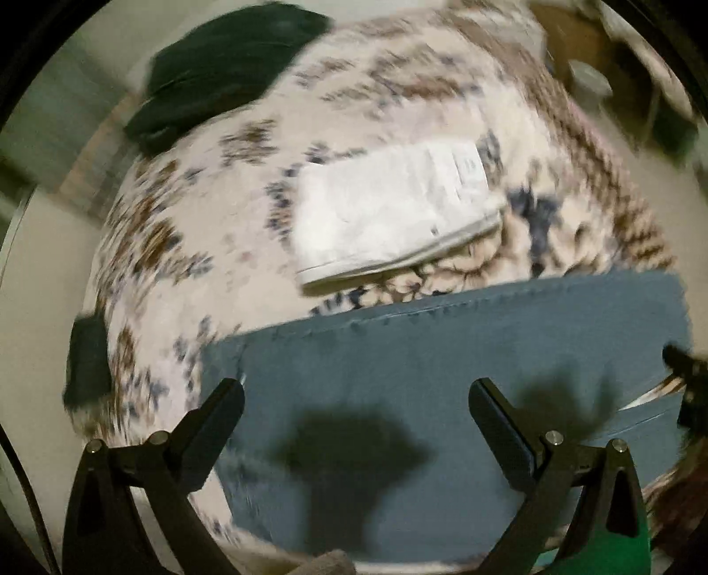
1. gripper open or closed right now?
The gripper is open.
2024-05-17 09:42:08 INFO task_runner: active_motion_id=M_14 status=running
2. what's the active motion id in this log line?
The active motion id is M_14.
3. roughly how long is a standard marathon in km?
A standard marathon is about 42.2 km long.
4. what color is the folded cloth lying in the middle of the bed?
The folded cloth is white.
5. Report the depth value at the cream floral bedspread near (213,186). Answer in a sentence.
Seen from the camera, the cream floral bedspread near (213,186) lies at a depth of 540 millimeters.
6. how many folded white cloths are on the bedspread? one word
One
